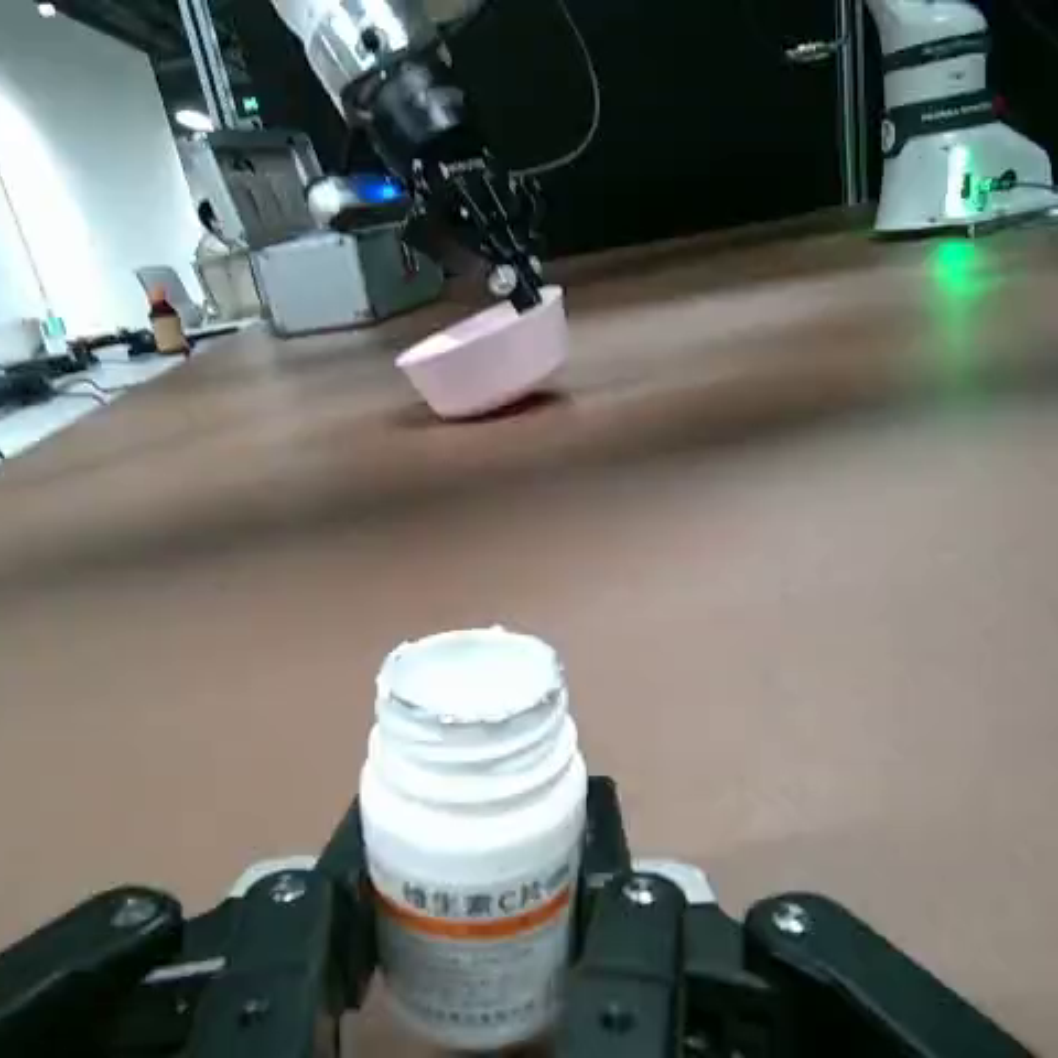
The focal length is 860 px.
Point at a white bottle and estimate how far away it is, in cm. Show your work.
Position in the image: (472, 772)
Endpoints: (364, 839), (580, 839)
Apparent span = 580 - 364 = 216 px
Real span ~ 3.0 cm
Distance = focal length * real span / apparent span = 860 * 3.0 / 216 = 11.9 cm
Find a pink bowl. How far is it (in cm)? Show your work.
Position in the image: (492, 358)
Endpoints: (422, 391), (564, 326)
Apparent span = sqrt((564 - 422)**2 + (391 - 326)**2) = 156 px
Real span ~ 10.1 cm
Distance = focal length * real span / apparent span = 860 * 10.1 / 156 = 55.7 cm
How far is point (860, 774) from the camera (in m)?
0.191
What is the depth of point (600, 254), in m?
1.557
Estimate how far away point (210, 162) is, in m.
1.154
